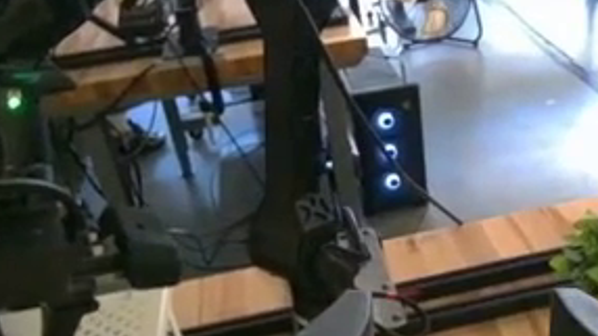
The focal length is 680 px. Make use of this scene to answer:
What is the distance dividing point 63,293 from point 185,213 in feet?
7.281

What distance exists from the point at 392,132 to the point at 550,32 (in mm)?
2120

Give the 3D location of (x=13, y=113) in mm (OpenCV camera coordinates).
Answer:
(-157, -30, 415)

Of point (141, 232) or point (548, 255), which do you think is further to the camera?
point (548, 255)

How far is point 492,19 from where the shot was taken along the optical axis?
4.320 m

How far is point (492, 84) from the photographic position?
342.3cm

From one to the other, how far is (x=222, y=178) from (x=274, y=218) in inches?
85.56

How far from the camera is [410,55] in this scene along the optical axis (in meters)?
3.984

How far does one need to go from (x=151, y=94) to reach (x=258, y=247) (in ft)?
3.417

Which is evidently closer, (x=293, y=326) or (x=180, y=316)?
(x=293, y=326)

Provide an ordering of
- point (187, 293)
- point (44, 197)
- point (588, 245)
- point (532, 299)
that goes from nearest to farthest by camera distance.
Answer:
point (44, 197) < point (588, 245) < point (532, 299) < point (187, 293)

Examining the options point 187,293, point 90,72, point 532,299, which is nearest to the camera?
point 532,299

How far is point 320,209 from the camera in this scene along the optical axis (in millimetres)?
648

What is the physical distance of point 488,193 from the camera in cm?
251.3

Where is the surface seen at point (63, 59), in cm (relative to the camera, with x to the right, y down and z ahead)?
(-55.5, -25.9, 177.5)

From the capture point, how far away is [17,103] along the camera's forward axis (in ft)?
1.371

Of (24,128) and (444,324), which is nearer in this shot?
(24,128)

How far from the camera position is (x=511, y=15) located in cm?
434.1

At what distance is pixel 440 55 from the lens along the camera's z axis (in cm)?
390.9

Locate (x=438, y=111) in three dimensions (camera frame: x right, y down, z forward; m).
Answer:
(0.676, -0.273, 3.247)

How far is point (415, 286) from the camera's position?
2.459 feet

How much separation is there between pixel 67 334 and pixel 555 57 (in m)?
3.583

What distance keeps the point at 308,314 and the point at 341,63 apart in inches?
40.82
